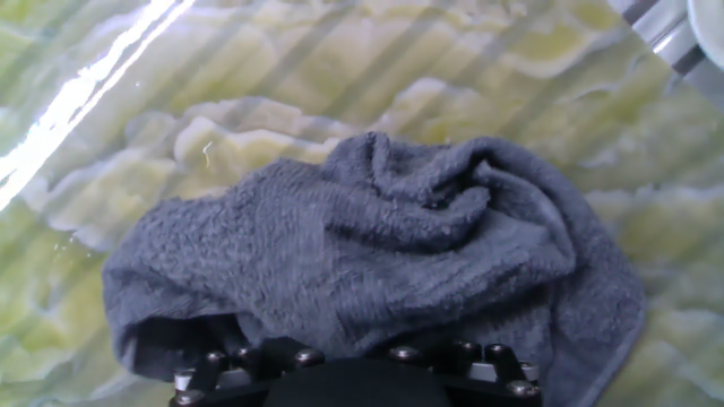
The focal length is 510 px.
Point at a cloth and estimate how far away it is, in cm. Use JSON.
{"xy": [370, 247], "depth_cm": 22.1}
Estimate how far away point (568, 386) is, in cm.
29.2
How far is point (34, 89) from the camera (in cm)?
32.4
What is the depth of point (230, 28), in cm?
31.0
